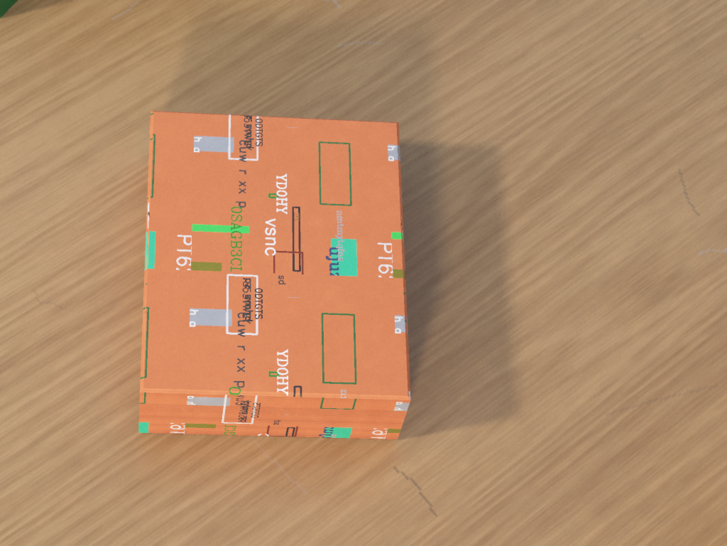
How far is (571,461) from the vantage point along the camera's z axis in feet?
1.614

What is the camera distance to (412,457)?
1.597ft

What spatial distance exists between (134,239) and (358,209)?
6.6 centimetres

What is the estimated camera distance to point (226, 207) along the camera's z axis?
48.7 centimetres

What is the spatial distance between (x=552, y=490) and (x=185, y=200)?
127 mm

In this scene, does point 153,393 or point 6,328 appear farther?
point 6,328

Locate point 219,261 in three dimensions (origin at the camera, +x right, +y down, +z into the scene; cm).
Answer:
(-3.8, -0.3, 47.9)

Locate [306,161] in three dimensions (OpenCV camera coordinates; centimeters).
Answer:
(-1.6, -3.1, 49.8)

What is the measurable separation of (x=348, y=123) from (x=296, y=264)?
4.9 cm

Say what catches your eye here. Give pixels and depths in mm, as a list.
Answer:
- box [274,278]: 478 mm

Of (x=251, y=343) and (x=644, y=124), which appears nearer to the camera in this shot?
(x=251, y=343)

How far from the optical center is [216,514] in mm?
472

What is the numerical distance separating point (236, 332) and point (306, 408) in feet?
0.088

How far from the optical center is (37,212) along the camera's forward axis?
20.07 inches

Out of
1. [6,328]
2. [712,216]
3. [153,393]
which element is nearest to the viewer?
[153,393]

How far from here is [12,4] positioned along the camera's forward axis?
1.782 feet

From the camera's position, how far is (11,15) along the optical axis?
0.542 meters

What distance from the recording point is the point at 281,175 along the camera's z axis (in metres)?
0.494
